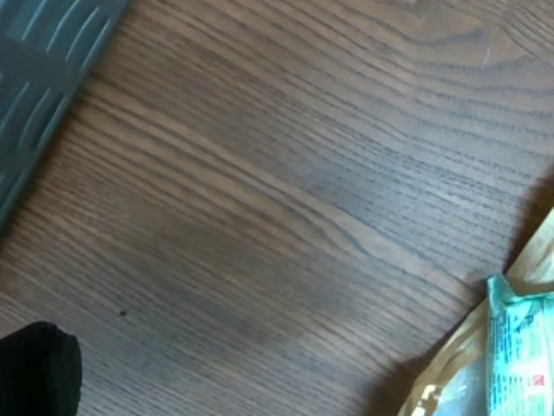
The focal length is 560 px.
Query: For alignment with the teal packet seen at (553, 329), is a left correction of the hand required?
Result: No.
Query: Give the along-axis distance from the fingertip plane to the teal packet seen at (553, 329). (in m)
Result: 0.120 m.
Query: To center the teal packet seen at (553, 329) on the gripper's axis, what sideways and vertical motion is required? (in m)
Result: 0.098 m right, 0.107 m down.
